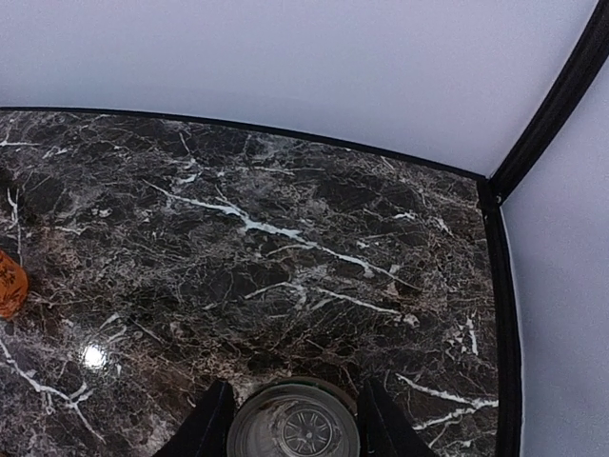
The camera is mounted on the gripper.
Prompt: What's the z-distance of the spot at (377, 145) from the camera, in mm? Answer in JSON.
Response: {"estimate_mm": 436}

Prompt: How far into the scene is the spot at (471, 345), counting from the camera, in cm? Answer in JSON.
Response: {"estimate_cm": 28.0}

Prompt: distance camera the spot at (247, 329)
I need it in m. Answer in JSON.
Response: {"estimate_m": 0.276}

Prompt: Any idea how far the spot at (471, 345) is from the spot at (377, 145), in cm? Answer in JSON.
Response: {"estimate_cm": 28.7}

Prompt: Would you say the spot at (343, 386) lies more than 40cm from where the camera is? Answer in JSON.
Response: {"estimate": false}

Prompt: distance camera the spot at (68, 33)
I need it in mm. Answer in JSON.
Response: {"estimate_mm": 339}

